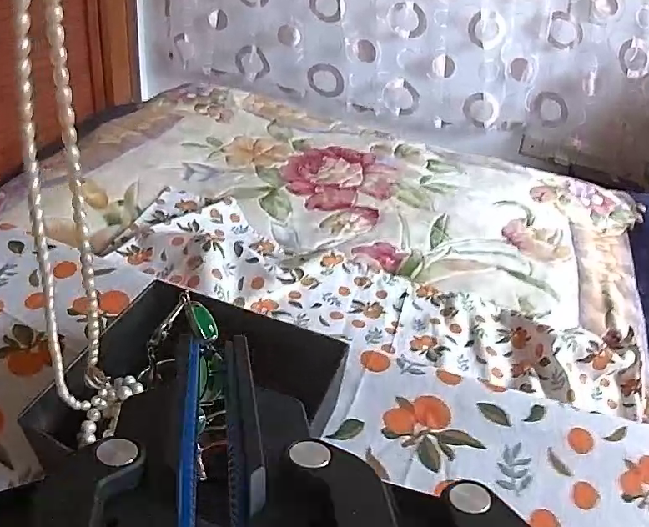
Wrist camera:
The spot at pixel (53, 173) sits 89.2 centimeters from the camera.
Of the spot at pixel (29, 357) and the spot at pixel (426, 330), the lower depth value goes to the spot at pixel (29, 357).
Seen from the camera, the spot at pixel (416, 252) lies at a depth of 94.2 centimeters.
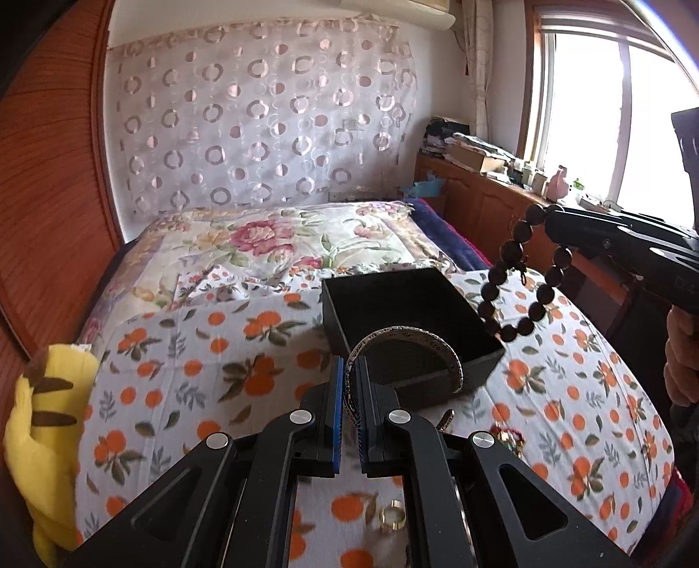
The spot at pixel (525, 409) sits 20.3 centimeters from the camera.
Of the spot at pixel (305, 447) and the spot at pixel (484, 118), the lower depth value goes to the spot at pixel (305, 447).
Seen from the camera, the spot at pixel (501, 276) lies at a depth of 15.0 centimeters.
